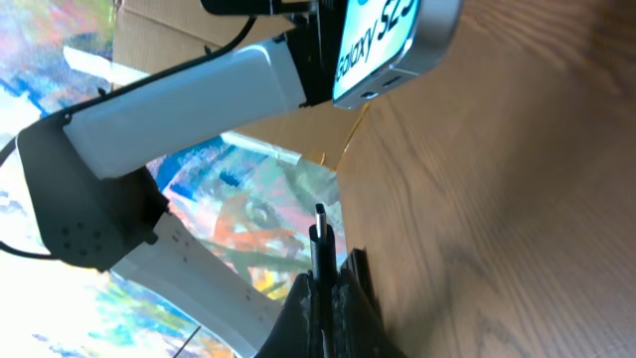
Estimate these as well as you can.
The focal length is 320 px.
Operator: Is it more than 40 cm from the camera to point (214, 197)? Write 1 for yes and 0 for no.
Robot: 1
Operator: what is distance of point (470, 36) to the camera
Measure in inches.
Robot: ~18.9 in
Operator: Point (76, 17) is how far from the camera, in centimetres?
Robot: ~69.9 cm
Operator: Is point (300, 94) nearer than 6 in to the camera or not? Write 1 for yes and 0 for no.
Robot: 0
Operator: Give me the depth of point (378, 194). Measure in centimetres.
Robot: ~61.5 cm
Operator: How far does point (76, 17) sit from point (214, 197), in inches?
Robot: ~21.8 in
